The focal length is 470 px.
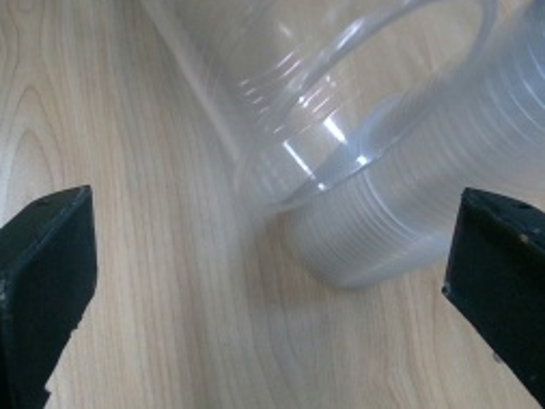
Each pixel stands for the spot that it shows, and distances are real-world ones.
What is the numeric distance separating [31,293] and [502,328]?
0.079m

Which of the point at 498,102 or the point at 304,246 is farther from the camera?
the point at 304,246

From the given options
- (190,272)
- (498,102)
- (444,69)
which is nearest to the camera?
(498,102)

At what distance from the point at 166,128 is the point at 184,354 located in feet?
0.415

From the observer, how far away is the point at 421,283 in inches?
11.36

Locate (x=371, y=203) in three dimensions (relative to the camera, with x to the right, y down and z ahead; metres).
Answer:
(0.039, -0.001, 0.193)

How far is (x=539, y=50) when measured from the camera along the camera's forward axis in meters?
0.131

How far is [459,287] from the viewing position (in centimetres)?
9.8

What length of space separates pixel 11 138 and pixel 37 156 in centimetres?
1.7

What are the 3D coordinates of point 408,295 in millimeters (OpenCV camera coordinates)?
(78, 53, 283)

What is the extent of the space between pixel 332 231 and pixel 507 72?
0.106 m

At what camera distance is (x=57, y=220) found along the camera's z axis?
0.077 metres

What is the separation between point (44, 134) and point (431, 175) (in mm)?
197

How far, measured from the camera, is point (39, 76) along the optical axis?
0.255 m

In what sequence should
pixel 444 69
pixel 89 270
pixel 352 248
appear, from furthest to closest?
pixel 352 248
pixel 444 69
pixel 89 270

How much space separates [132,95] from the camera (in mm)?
270

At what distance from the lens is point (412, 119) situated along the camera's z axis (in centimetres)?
17.6

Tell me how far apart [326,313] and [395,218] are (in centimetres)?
9.3

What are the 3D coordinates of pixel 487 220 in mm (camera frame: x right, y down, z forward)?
(38, 3, 88)

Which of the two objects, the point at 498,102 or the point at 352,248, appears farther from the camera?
the point at 352,248

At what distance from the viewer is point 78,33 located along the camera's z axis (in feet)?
0.893

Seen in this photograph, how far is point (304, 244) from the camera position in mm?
251

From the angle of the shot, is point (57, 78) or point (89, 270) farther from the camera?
point (57, 78)
